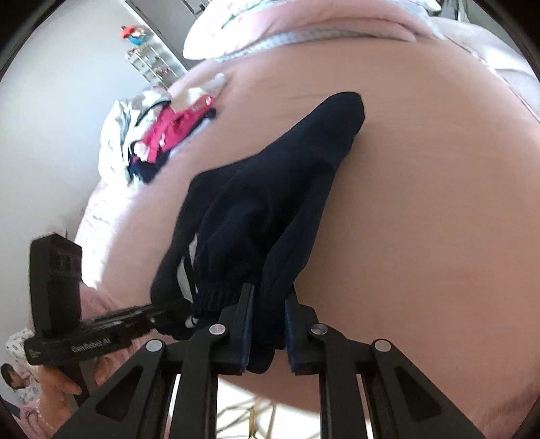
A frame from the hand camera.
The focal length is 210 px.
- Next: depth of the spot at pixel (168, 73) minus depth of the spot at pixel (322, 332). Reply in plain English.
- Along the optical axis, the spot at pixel (168, 73) is offset behind the spot at pixel (322, 332) by 167.7 cm.
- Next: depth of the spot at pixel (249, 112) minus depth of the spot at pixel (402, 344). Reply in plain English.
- Along the optical axis, the spot at pixel (249, 112) is offset behind the spot at pixel (402, 344) by 22.6 cm.
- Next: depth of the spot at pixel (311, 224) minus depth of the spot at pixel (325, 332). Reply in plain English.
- Along the optical axis, the spot at pixel (311, 224) is offset behind the spot at pixel (325, 332) by 5.9 cm.
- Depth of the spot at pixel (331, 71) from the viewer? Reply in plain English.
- From where the picture was taken, the spot at pixel (331, 71) is about 31.7 cm away.
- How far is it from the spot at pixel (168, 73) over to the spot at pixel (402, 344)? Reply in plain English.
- As the crow flies, the spot at pixel (168, 73) to the spot at pixel (402, 344) is 295.2 cm.
